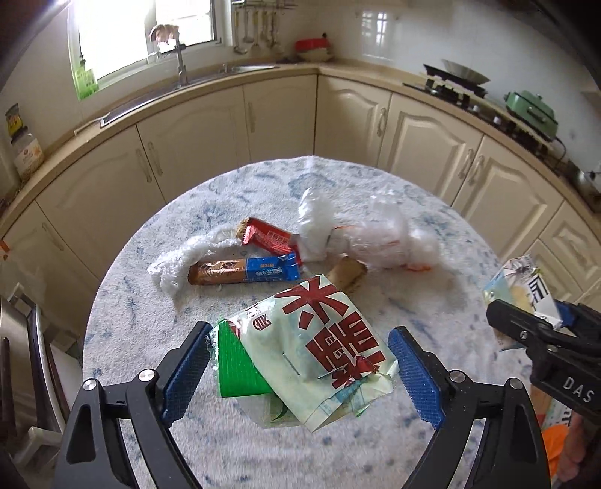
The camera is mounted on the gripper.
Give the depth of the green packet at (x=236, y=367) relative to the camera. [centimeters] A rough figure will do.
9 centimeters.

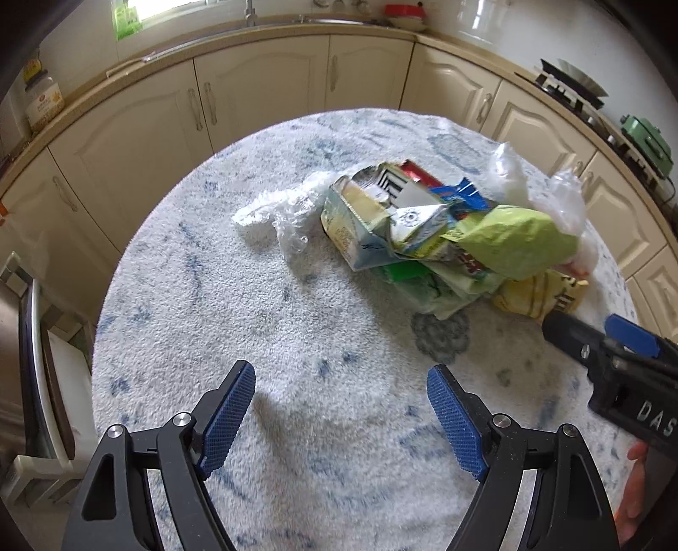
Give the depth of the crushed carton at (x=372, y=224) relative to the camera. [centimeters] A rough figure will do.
12 centimeters.

